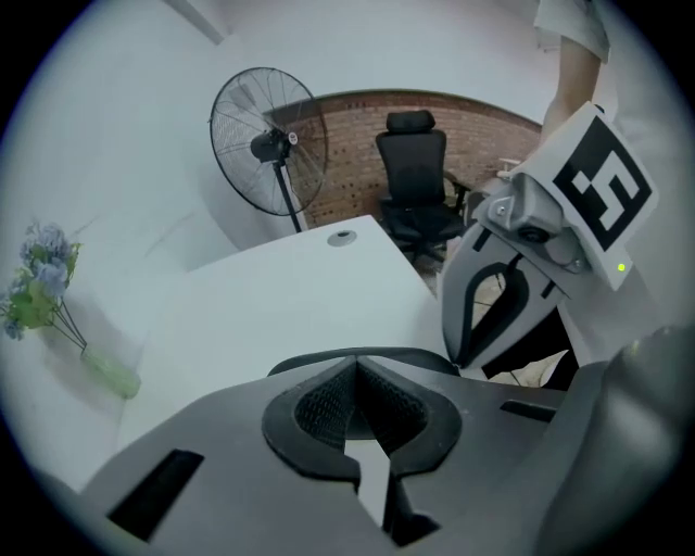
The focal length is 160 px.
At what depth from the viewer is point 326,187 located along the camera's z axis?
1560 mm

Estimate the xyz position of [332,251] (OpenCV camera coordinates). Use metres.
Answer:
(-0.038, -0.051, 0.322)

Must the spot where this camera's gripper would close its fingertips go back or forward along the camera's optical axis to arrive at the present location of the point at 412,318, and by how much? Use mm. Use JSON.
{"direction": "forward", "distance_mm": 79}

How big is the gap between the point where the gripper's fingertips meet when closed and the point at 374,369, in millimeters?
20

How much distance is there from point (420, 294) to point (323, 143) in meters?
1.19

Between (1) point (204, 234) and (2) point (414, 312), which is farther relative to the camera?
(1) point (204, 234)

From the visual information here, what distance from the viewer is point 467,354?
11.0 cm

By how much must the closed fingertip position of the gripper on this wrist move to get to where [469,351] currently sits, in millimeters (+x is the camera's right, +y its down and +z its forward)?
(88, 7, 1)

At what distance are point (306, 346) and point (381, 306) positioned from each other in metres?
0.11

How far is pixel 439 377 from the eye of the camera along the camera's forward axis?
0.07 metres

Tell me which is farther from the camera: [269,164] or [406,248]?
[406,248]

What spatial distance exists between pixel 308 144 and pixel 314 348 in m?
1.23

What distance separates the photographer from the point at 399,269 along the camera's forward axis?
0.25m

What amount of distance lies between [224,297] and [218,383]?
0.18 metres

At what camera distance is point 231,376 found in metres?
0.16

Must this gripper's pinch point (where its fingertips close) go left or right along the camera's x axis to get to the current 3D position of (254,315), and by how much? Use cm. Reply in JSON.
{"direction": "left", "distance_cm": 16.2}

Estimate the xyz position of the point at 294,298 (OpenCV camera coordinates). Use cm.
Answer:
(-8.9, 3.3, 24.8)

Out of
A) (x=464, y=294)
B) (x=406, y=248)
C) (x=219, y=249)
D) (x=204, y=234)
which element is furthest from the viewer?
(x=406, y=248)

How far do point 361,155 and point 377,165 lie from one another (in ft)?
0.65

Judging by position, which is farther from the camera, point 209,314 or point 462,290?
point 209,314

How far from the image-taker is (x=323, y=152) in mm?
952

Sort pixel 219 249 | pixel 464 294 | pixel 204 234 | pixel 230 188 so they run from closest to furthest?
pixel 464 294
pixel 204 234
pixel 219 249
pixel 230 188

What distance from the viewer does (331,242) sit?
34.4 cm

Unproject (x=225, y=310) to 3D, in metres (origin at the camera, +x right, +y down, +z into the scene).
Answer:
(-0.230, 0.060, 0.252)

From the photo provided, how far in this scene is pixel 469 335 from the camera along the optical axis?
0.11m

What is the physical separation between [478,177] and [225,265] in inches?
103.58

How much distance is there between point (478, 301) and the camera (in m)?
0.95
